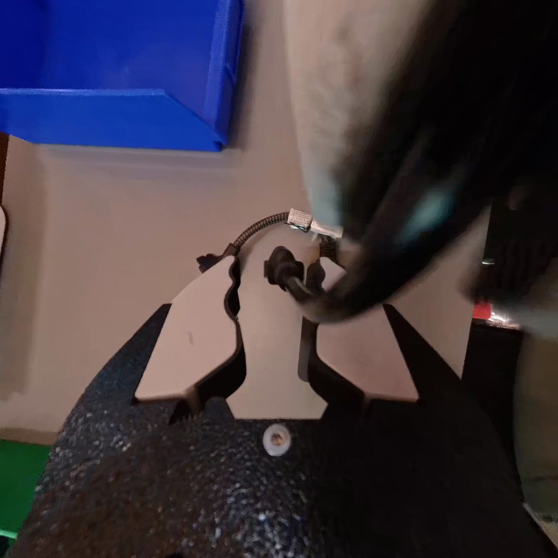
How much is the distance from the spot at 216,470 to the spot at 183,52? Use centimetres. about 38.7 centimetres
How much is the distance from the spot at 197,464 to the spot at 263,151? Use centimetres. about 27.7 centimetres
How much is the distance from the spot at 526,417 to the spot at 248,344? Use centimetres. about 28.9 centimetres
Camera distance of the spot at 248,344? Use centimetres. about 26.3 centimetres
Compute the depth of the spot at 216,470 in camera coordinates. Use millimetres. about 45 millimetres
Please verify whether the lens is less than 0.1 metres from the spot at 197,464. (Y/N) Y
